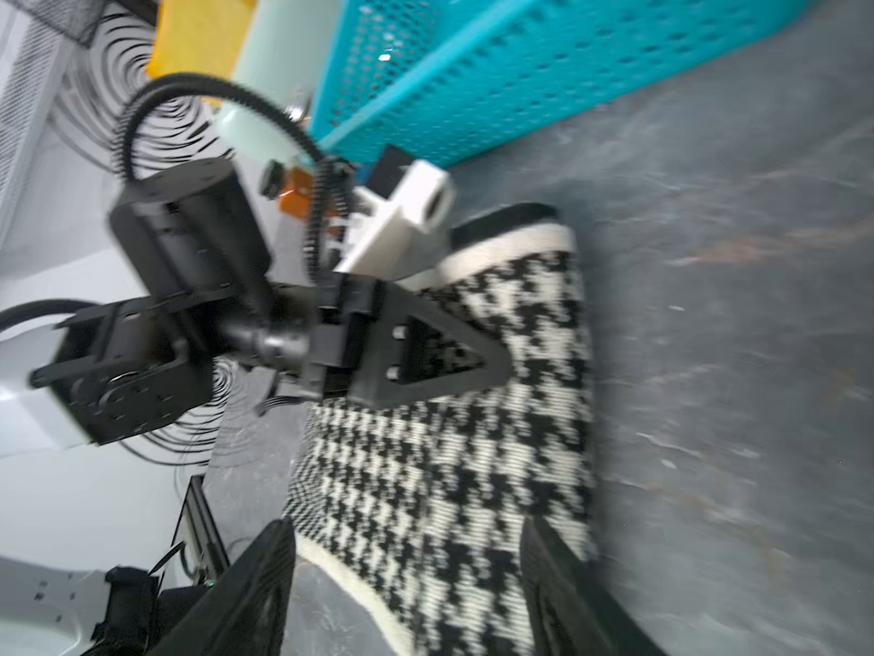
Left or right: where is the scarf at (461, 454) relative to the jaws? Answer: right
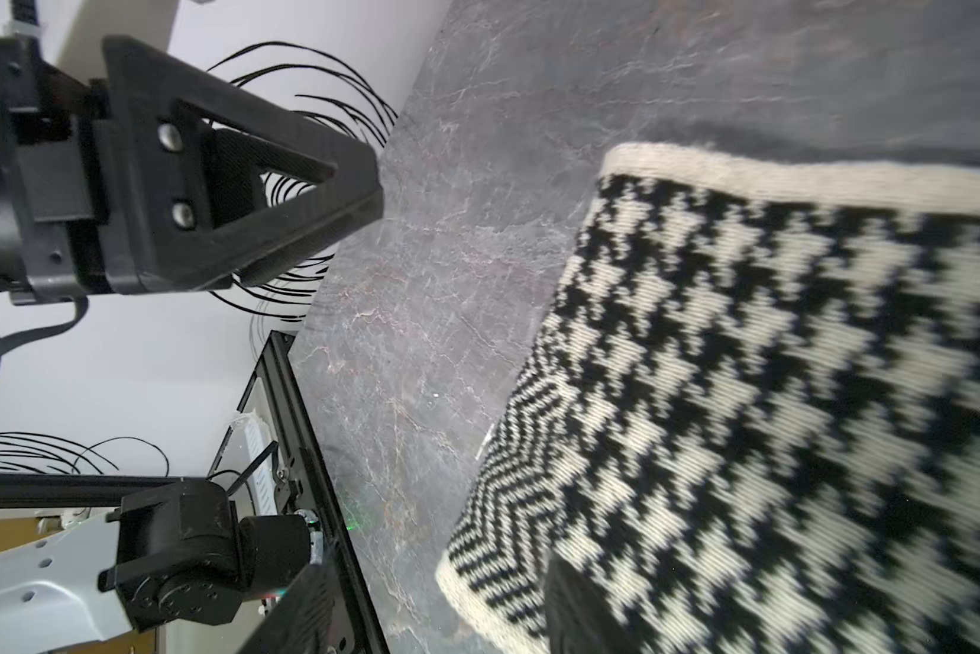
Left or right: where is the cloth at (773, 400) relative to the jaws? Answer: right
